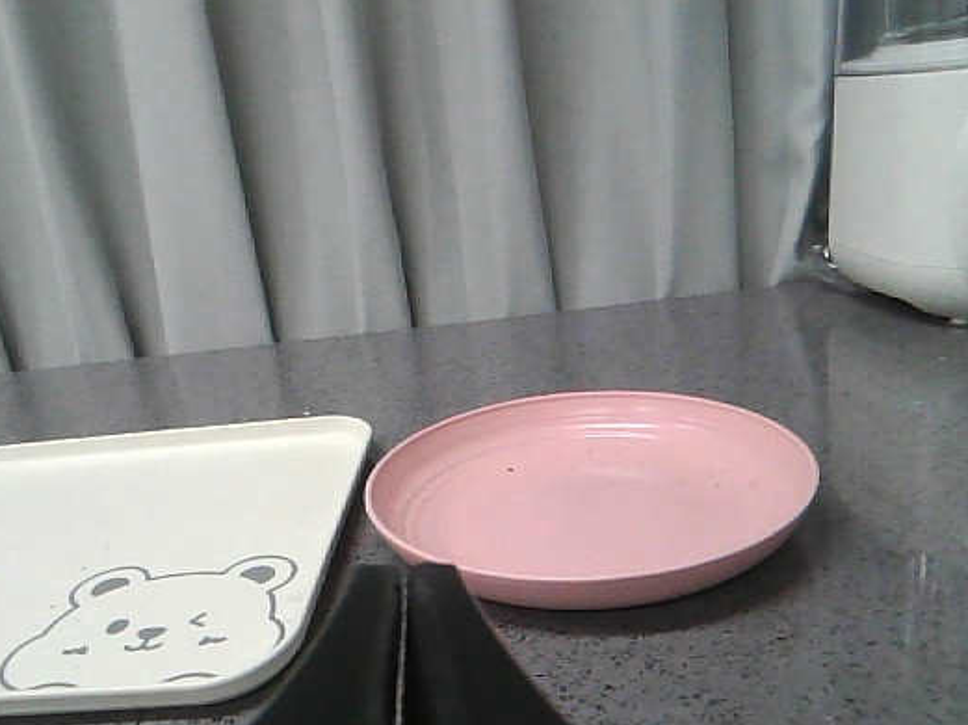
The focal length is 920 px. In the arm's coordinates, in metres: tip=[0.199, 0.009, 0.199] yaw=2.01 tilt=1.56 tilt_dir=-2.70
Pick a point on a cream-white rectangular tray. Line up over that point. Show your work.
Cream-white rectangular tray: pixel (116, 571)
Where the gripper would land: below the image
Offset right in the image ≈ -0.155 m
Offset up in the image ≈ 0.277 m
Image right, in the arm's axes = (cos(yaw), sin(yaw)) = (cos(2.01), sin(2.01)) = (-0.425, 0.905)
Image up, in the arm's axes = (-sin(yaw), cos(yaw)) = (-0.905, -0.425)
Move = offset right × image right + offset up × image up = -0.155 × (-0.425, 0.905) + 0.277 × (-0.905, -0.425) = (-0.185, -0.258) m
Goal = tip + move = (0.199, 0.009) + (-0.185, -0.258) = (0.014, -0.249) m
Distance to move = √((-0.185)² + (-0.258)²) = 0.317 m
Lined up to begin with (within 0.02 m)? 0.317 ≥ 0.02, so no
